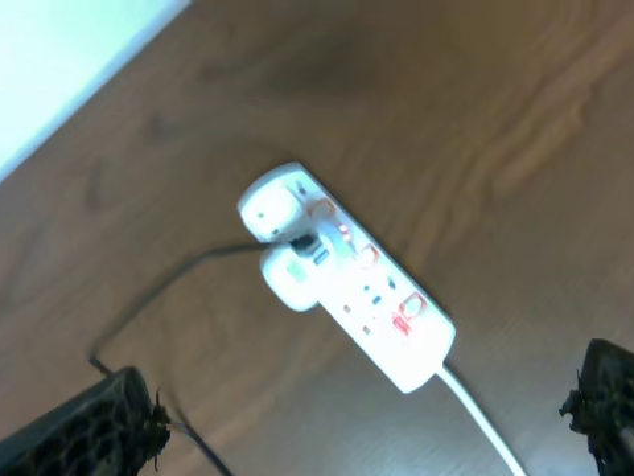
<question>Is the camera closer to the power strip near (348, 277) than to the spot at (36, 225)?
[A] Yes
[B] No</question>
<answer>[A] Yes</answer>
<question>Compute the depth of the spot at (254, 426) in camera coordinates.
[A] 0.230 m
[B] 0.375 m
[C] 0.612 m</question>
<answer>[B] 0.375 m</answer>
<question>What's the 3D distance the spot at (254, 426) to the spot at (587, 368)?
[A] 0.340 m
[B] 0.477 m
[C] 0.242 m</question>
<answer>[A] 0.340 m</answer>
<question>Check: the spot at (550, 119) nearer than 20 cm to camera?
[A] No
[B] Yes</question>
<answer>[A] No</answer>
